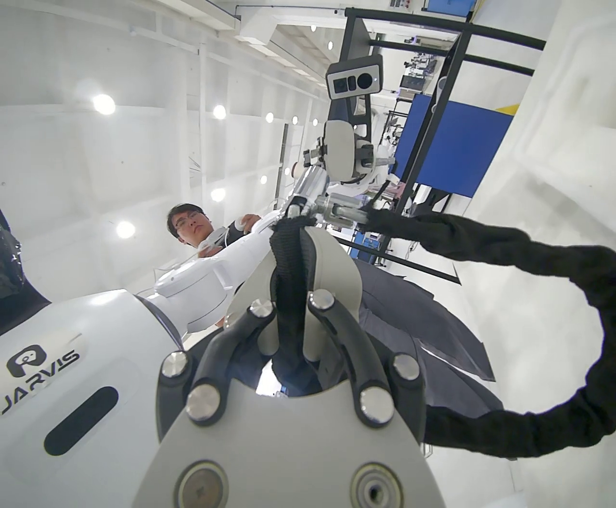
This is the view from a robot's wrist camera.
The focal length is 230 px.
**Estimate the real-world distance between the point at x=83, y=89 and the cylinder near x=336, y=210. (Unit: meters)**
3.067

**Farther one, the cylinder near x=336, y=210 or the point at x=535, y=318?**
point at x=535, y=318

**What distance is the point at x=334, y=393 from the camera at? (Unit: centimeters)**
6.2

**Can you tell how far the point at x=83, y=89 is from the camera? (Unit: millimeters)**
1897

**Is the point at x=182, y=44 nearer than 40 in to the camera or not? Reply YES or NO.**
NO

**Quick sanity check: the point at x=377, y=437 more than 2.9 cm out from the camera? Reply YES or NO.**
YES

